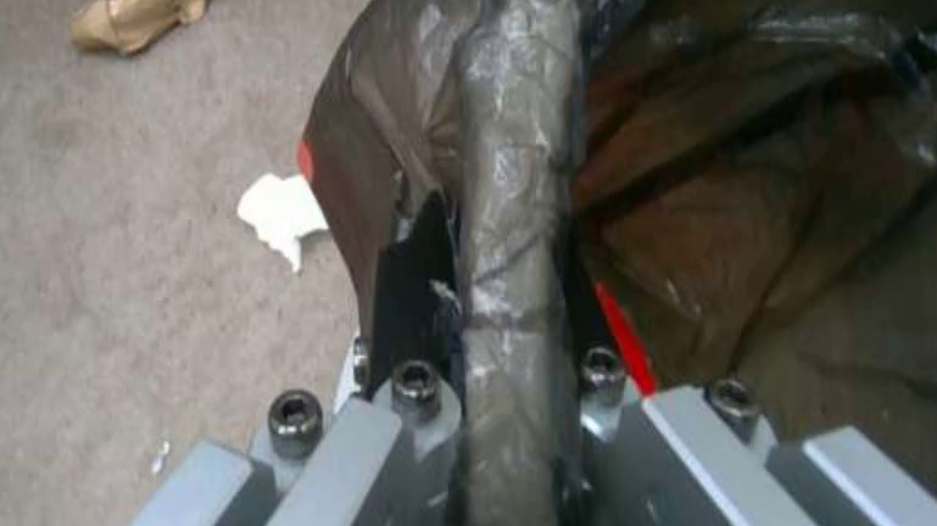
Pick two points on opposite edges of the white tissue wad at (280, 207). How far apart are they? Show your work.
Actual span: about 8.1 cm
Opposite edges: (254, 181), (308, 235)
Span in pixels = sqrt((308 - 254)^2 + (235 - 181)^2) = 76 px
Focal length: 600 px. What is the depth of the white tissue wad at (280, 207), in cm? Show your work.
Distance = focal length * actual span / span in pixels = 600 * 8.1 / 76 = 63.9 cm
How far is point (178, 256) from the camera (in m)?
0.652
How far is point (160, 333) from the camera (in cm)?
60.5
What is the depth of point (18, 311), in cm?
61.1
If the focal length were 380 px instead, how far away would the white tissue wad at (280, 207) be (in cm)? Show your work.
Distance = focal length * actual span / span in pixels = 380 * 8.1 / 76 = 40.5 cm
